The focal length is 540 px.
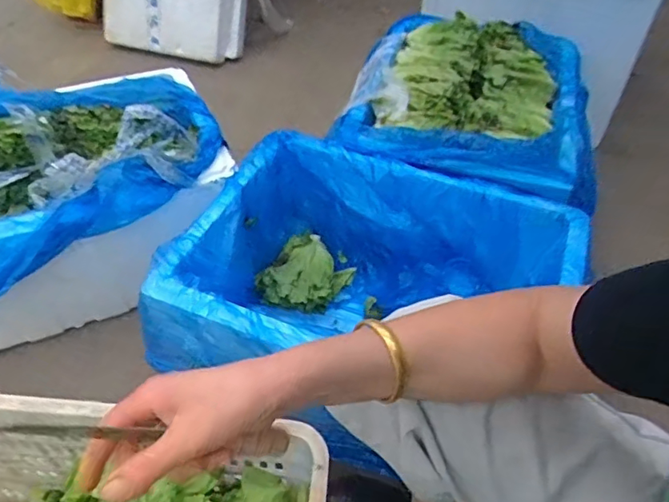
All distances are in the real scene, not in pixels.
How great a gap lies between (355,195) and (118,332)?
568 mm

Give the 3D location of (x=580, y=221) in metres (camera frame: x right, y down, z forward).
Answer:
(0.396, -0.048, 0.870)

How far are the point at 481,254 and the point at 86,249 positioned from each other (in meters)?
0.724

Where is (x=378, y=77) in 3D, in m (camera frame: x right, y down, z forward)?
(0.100, -0.396, 1.235)

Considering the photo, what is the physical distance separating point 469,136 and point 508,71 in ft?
0.943

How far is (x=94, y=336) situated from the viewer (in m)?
1.114

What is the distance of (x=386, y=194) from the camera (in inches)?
40.61

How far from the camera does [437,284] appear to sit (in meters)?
1.078

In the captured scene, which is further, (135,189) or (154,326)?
(135,189)

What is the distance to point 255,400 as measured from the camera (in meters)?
0.366

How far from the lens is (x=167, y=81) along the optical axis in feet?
3.981

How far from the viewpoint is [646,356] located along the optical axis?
0.364 metres

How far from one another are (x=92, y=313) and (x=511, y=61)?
1043 mm

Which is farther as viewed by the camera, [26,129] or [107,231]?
[26,129]

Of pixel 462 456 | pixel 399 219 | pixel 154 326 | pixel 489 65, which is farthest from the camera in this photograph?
pixel 489 65

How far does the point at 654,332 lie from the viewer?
360mm

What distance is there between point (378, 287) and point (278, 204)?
0.876ft

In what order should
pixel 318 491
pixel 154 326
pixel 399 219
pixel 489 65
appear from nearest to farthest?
1. pixel 318 491
2. pixel 154 326
3. pixel 399 219
4. pixel 489 65

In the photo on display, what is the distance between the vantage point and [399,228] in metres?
1.058

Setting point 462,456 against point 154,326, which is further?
point 154,326

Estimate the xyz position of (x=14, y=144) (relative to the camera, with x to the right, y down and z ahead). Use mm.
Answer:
(-618, -206, 1043)

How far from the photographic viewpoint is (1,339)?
1045mm

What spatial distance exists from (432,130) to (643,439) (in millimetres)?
658
